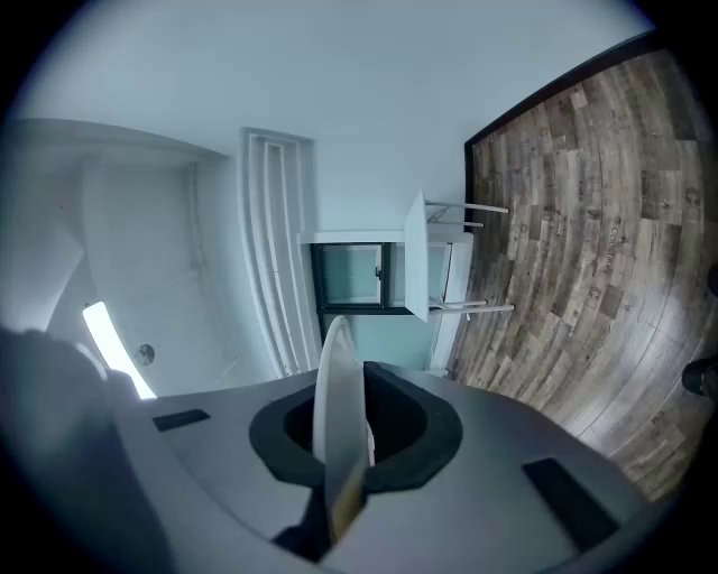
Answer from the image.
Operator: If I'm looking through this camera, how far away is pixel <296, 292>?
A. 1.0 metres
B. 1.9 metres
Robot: B. 1.9 metres
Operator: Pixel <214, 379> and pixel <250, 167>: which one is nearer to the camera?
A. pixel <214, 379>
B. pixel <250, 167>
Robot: B. pixel <250, 167>
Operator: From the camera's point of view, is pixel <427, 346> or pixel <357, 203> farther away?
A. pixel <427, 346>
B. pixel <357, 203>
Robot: A. pixel <427, 346>
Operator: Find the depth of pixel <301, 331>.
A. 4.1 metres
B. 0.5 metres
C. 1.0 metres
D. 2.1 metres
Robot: D. 2.1 metres
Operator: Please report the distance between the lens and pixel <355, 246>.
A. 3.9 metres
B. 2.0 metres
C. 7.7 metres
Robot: B. 2.0 metres
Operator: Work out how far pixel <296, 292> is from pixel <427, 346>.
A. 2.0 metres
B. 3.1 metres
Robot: A. 2.0 metres
